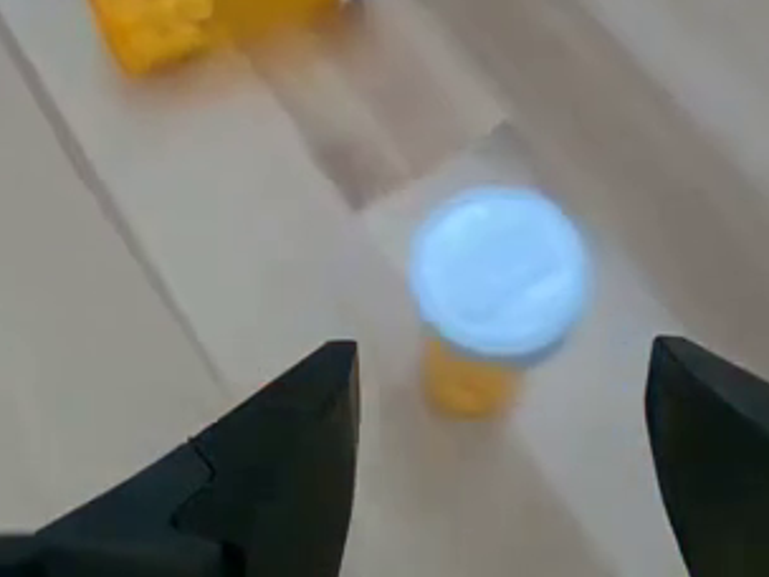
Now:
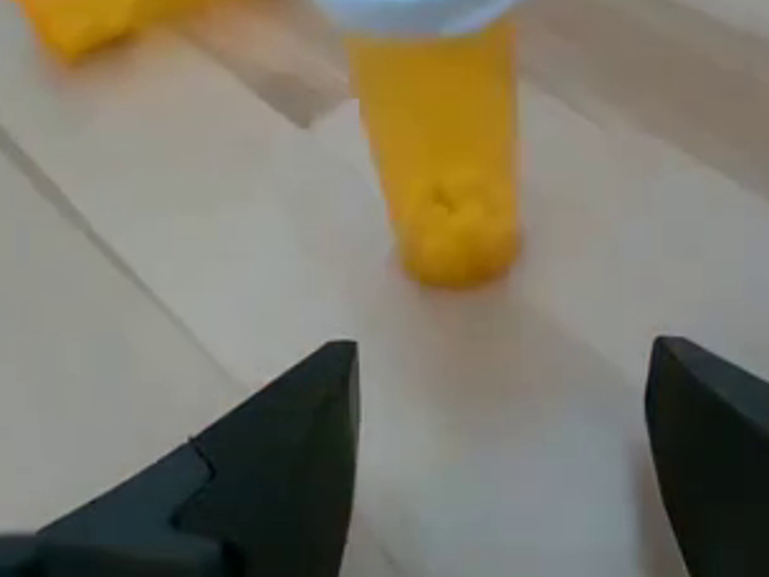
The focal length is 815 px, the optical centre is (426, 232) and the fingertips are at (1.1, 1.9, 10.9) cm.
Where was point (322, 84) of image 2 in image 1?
[375, 159]
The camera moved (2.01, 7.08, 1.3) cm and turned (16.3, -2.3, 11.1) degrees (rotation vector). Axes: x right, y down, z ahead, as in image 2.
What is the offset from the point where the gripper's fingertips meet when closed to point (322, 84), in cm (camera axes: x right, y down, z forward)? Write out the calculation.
Same point in image 1: (375, 159)
Lens distortion: small
Without the rotation = (375, 159) rotated by (-16.3, 2.3, -11.1) degrees = (417, 400)
Parallax in y = 400 − 84 = 316 px
Pixels from centre = 400 − 232 = 168 px
Depth = (focal length × move down − pixels from centre × move ahead) ÷ parallax = (815 × 7.08 − 168 × 1.3) ÷ 316 = (5770.2 − 218.4) ÷ 316 = 5551.8 ÷ 316 = 17.6 cm
Right of the camera = (x − centre x) × depth ÷ focal length = (322 − 426) × 17.6 ÷ 815 = -2.2 cm
Down from the camera = (y − centre y) × depth ÷ focal length = (84 − 232) × 17.6 ÷ 815 = -3.2 cm
Offset = (right, down, depth) − fingertips = (-2.2, -3.2, 17.6) − (1.1, 1.9, 10.9) = (-3.3, -5.1, 6.7) cm
If I closed now, would that point be between the fingertips? no
